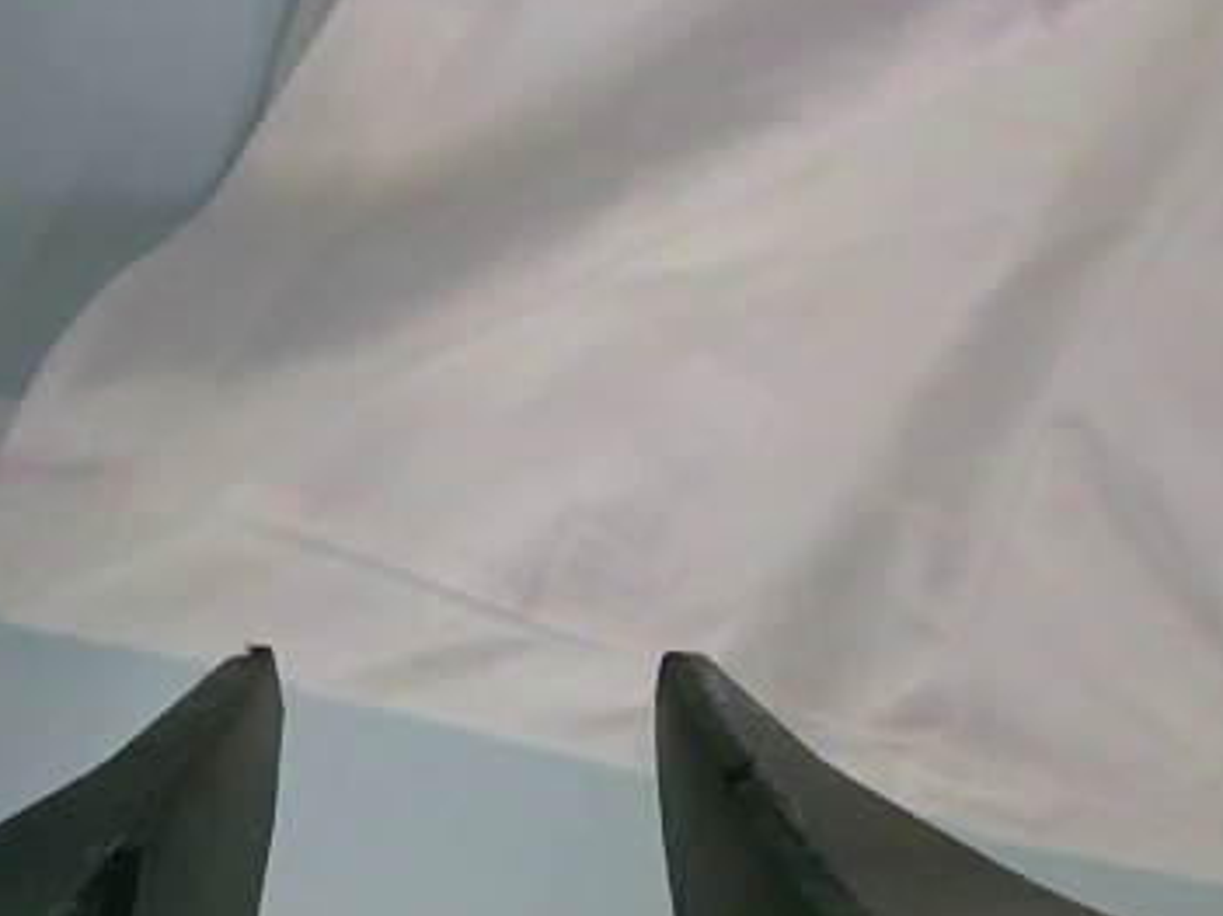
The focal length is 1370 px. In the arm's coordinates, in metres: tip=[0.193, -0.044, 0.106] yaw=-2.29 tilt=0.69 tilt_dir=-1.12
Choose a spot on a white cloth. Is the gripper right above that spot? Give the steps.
White cloth: pixel (771, 242)
Where the gripper would land: (291, 487)
Gap right in the image: about 0.094 m
Gap up in the image: about 0.041 m
Image right, in the arm's axes = (cos(yaw), sin(yaw)) = (cos(-2.29), sin(-2.29)) = (-0.659, -0.752)
Image up, in the arm's axes = (-sin(yaw), cos(yaw)) = (0.752, -0.659)
Move = gap right * image right + gap up * image up = 0.094 * (-0.659, -0.752) + 0.041 * (0.752, -0.659) = (-0.031, -0.098) m
Target = tip + move = (0.193, -0.044) + (-0.031, -0.098) = (0.162, -0.142) m
Length of the move = sqrt((-0.031)^2 + (-0.098)^2) = 0.103 m
Lined up (within 0.02 m)? 0.103 >= 0.02, so no
